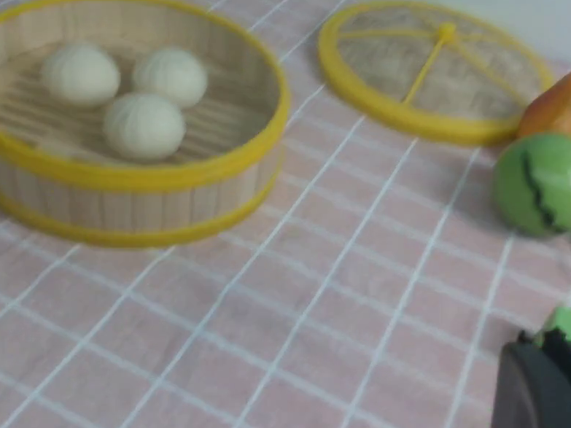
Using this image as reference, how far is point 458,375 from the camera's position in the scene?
390 millimetres

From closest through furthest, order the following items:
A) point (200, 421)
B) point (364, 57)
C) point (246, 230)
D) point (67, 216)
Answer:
point (200, 421)
point (67, 216)
point (246, 230)
point (364, 57)

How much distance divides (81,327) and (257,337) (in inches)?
4.00

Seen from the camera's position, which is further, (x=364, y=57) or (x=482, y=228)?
(x=364, y=57)

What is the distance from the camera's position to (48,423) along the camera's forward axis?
13.10 inches

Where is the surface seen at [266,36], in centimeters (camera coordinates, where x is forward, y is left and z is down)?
(65.3, 1.9, -17.3)

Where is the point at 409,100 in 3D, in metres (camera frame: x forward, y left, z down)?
(0.574, -0.107, -0.097)

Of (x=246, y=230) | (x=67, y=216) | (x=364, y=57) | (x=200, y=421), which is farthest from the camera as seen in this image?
(x=364, y=57)

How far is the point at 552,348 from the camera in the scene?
0.345 ft

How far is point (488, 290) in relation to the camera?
44.7 cm

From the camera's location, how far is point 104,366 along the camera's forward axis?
1.187 feet

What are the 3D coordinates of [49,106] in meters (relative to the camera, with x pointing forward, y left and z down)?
(0.468, 0.166, -0.075)

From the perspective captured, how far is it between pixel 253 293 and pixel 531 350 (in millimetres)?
318

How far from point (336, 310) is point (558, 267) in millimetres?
175

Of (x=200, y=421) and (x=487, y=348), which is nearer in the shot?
(x=200, y=421)

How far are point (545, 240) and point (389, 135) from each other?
0.15 metres

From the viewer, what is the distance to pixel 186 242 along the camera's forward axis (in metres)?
0.44

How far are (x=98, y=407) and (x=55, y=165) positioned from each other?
0.14m

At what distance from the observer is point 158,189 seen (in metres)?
0.40

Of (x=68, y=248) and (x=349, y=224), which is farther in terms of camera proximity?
(x=349, y=224)

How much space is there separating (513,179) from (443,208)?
5.6cm

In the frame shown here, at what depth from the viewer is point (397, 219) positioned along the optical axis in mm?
490

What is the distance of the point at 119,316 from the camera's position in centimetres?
38.8
